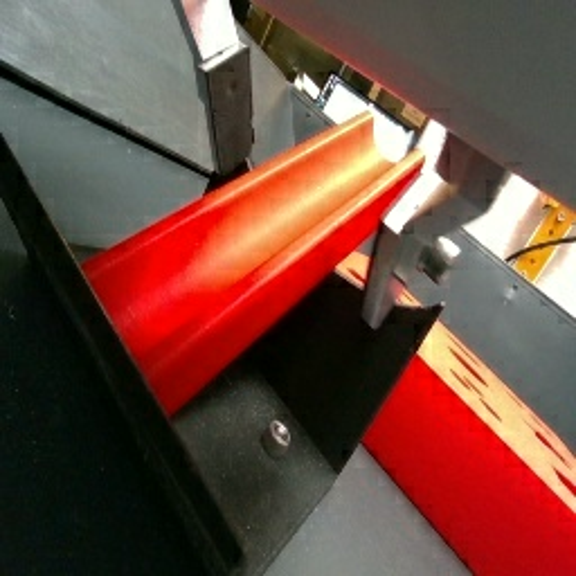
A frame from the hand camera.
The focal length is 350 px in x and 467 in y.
- more distant: the spot at pixel (343, 545) or the spot at pixel (127, 34): the spot at pixel (127, 34)
- distance camera to the spot at pixel (559, 428): 45 centimeters
- range to the spot at pixel (46, 320): 12 centimeters
- nearer to lens (the spot at pixel (457, 466) / the spot at pixel (322, 255)): the spot at pixel (322, 255)
- camera depth of the spot at pixel (385, 480): 19 centimeters
- 3D distance between the spot at pixel (559, 428) and the spot at pixel (322, 255): 48 centimeters
- range the spot at pixel (46, 320) to the spot at pixel (127, 34): 30 centimeters
